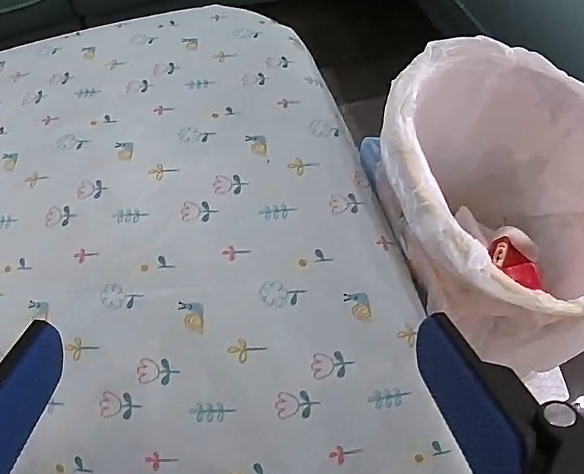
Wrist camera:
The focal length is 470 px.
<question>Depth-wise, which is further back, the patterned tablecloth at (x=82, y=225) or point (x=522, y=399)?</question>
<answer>The patterned tablecloth at (x=82, y=225).</answer>
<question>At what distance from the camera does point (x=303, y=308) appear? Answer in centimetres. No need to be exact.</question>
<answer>27 centimetres.</answer>
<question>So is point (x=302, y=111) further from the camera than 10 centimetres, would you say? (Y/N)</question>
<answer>Y.</answer>
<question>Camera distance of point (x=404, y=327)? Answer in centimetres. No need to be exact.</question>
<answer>27 centimetres.</answer>
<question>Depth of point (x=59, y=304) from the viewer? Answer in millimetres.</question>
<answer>260 millimetres.</answer>
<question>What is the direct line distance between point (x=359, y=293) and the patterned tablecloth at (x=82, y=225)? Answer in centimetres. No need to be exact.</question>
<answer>18 centimetres.</answer>
